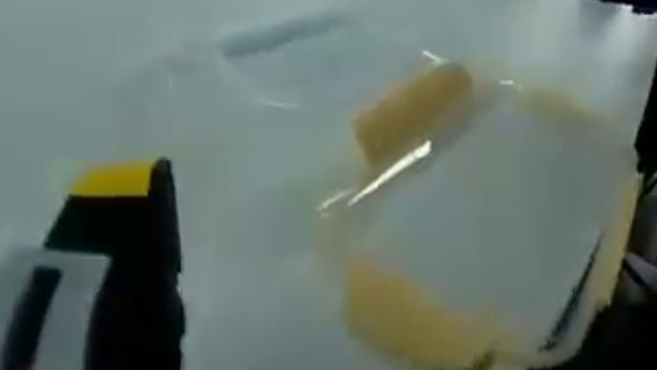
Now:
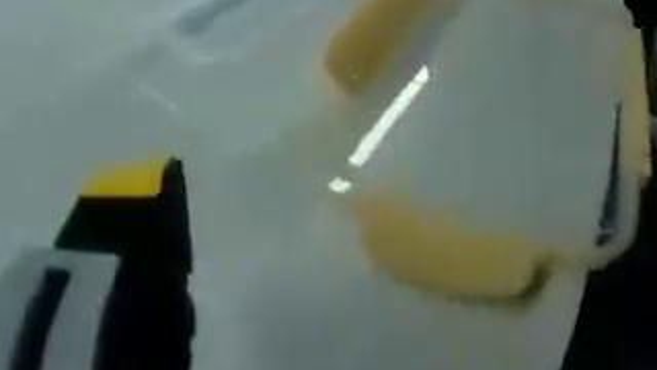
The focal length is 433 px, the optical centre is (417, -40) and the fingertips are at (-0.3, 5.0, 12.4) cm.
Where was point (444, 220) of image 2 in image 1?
[419, 296]
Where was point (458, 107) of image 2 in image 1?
[461, 202]
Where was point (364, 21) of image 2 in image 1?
[402, 100]
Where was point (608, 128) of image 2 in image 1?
[585, 252]
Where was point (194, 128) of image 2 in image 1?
[208, 149]
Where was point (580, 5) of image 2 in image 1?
[593, 138]
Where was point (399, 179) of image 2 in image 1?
[390, 251]
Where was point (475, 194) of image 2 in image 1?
[452, 280]
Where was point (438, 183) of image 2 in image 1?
[423, 263]
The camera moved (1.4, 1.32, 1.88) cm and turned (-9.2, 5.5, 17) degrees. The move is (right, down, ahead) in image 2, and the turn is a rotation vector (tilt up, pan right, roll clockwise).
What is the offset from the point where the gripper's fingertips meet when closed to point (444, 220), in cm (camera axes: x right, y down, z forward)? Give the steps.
Match in image 1: (419, 296)
Lens distortion: too large to triangulate
Depth by eye: about 14.9 cm
Right of the camera: about 1.1 cm
Down from the camera: about 10.3 cm
Offset = (right, down, depth) - fingertips = (1.1, 10.3, 14.9) - (-0.3, 5.0, 12.4) = (1.4, 5.3, 2.5) cm
Would closing now pinch that exact spot? no
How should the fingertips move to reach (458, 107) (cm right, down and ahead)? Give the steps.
Match in image 1: (461, 202)
Lens distortion: too large to triangulate
Depth by eye: about 20.9 cm
Right of the camera: about 2.1 cm
Down from the camera: about 7.4 cm
Offset = (right, down, depth) - fingertips = (2.1, 7.4, 20.9) - (-0.3, 5.0, 12.4) = (2.4, 2.4, 8.5) cm
Would closing now pinch that exact spot? no
